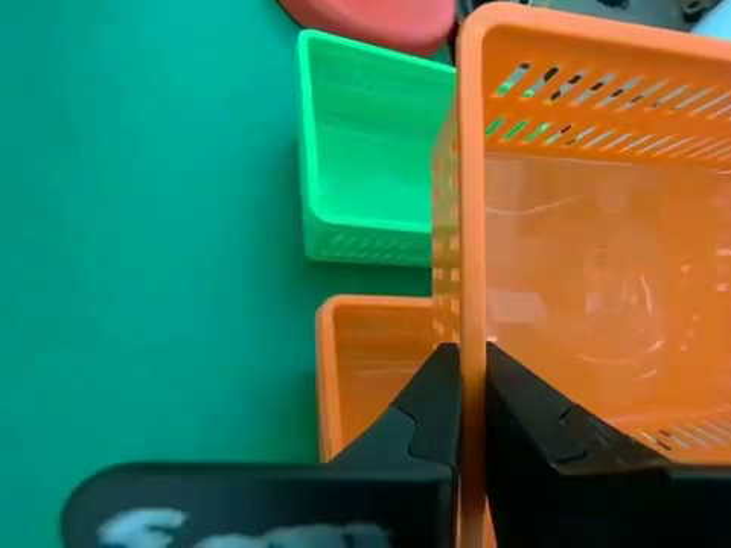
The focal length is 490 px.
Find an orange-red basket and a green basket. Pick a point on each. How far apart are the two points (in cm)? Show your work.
Orange-red basket: at (667, 180), depth ~ 16.7 cm
Green basket: at (376, 92), depth ~ 29.3 cm
Difference across the image ~ 13.3 cm
Depth difference = 29.3 - 16.7 = 12.6 cm
Distance = sqrt(difference across the image**2 + depth difference**2) = sqrt(13.3**2 + 12.6**2) = 18.3 cm
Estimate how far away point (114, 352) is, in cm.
20.9
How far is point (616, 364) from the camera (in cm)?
16.5
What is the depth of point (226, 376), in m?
0.225
